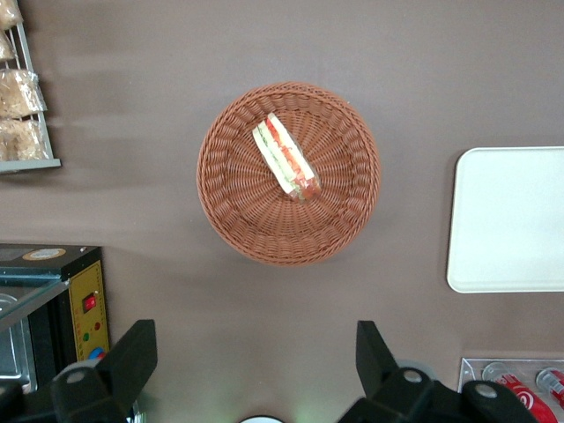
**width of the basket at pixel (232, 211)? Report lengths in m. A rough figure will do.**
0.29m

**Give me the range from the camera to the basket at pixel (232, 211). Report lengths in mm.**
592mm

